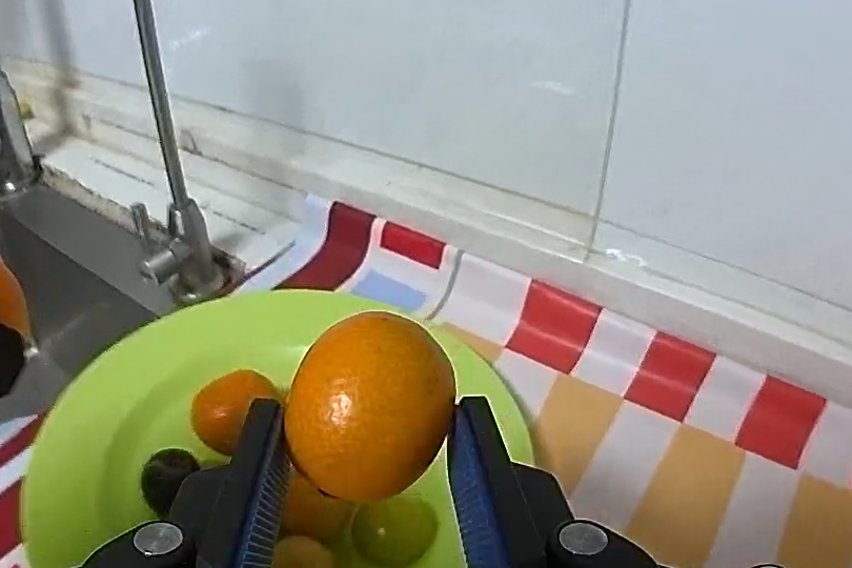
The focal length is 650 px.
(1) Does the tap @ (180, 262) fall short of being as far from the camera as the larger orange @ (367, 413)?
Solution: no
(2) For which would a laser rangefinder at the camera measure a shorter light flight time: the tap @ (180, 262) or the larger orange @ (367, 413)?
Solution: the larger orange
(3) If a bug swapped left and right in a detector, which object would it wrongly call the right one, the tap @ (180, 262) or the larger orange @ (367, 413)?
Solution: the tap
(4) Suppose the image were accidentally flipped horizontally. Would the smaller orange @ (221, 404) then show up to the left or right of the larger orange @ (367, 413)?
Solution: right
